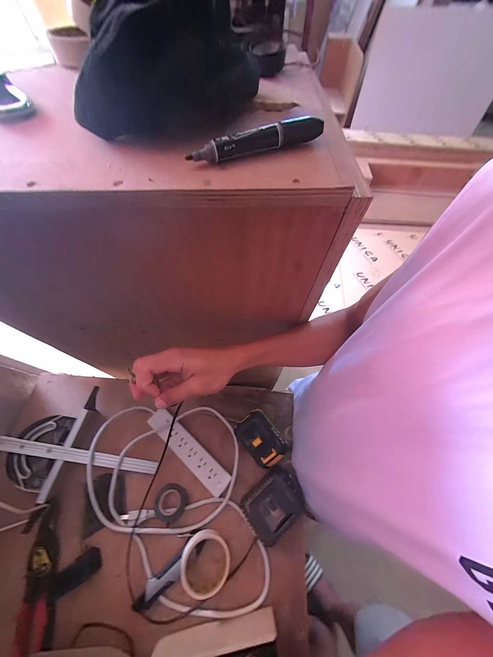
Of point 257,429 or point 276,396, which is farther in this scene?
point 276,396

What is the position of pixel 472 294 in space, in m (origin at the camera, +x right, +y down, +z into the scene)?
(0.180, -0.027, 0.174)

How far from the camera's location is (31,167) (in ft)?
0.664

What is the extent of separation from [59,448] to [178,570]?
34.4cm

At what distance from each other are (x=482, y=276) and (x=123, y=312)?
444 millimetres

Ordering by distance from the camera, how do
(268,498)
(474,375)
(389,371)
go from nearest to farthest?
1. (474,375)
2. (389,371)
3. (268,498)

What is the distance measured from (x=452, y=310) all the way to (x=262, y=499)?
1.508 feet

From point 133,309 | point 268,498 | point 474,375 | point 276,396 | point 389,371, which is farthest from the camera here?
point 276,396

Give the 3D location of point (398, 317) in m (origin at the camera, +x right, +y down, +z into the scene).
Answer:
(0.157, -0.011, 0.226)

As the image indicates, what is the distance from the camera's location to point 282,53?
1.048ft

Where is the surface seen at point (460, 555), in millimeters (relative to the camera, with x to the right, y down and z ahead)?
(158, 168, 161)

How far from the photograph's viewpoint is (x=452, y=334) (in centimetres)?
17.4

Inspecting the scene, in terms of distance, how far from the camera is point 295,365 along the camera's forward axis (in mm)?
386

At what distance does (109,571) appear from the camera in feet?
1.400

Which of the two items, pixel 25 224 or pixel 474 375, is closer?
pixel 474 375

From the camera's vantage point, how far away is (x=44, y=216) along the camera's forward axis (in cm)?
21.7

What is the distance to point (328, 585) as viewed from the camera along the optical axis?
37.85 inches

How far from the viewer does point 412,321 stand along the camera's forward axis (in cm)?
20.7

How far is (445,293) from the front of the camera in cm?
19.0

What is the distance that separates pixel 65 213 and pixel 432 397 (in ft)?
1.221

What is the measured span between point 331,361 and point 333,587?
4.109 feet

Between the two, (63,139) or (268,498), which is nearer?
(63,139)

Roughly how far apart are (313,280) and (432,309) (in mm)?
136
